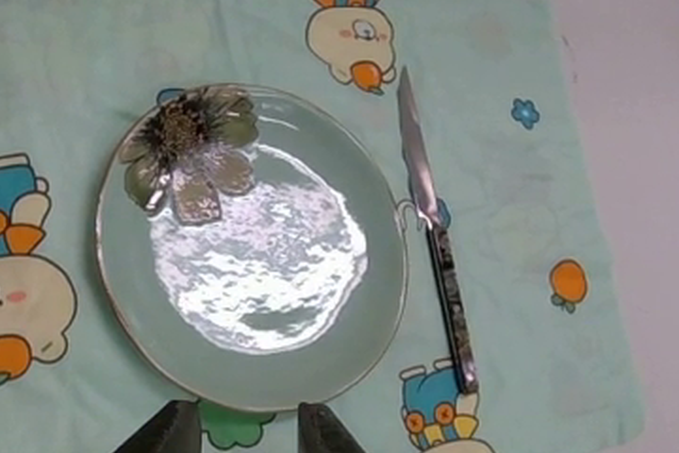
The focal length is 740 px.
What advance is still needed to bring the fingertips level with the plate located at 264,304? 0.211 m
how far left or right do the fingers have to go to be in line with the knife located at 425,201 0.112 m right
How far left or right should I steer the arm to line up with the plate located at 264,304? 0.002 m right
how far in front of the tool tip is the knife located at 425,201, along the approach 0.311 m
